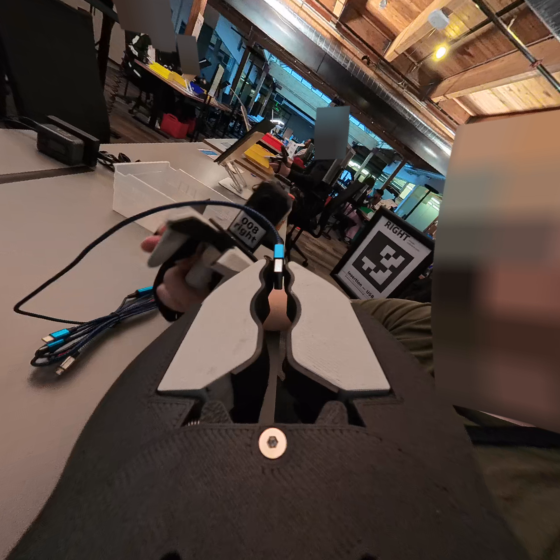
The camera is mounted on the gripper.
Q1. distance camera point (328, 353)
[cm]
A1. 7.4 cm

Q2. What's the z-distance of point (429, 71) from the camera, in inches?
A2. 180.5 in

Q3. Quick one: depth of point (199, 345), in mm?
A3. 77 mm

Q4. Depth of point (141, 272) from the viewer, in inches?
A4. 17.1 in

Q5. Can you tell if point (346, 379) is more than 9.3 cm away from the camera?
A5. no

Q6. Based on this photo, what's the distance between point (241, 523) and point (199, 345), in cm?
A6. 4.7 cm

